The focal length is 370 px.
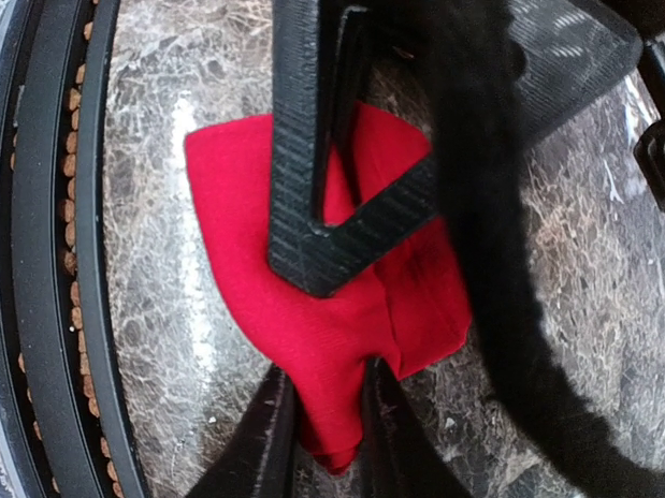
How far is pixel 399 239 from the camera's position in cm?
6.8

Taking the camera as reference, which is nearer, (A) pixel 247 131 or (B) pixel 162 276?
(A) pixel 247 131

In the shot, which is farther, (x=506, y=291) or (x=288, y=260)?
(x=506, y=291)

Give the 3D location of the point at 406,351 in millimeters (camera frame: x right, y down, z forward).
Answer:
(20, 28, 96)

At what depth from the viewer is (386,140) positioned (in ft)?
0.314

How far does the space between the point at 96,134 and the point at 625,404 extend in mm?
220

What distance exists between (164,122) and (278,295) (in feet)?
0.222

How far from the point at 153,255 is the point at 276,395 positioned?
0.196 feet

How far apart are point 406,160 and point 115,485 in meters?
0.143

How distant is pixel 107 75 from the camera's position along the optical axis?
0.100 meters

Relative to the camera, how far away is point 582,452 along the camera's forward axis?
10.5cm

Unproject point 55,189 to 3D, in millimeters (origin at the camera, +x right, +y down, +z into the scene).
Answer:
(-92, -20, 97)

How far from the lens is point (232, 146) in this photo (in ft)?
0.249

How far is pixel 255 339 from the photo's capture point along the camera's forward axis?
0.076 metres

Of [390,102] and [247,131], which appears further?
[390,102]

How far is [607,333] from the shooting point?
108mm

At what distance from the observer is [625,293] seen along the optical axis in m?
0.110

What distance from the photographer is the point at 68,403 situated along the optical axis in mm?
91

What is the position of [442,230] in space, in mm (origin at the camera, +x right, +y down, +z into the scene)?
(31, -5, 101)

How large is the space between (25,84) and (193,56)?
0.072m

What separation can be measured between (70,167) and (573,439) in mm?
204
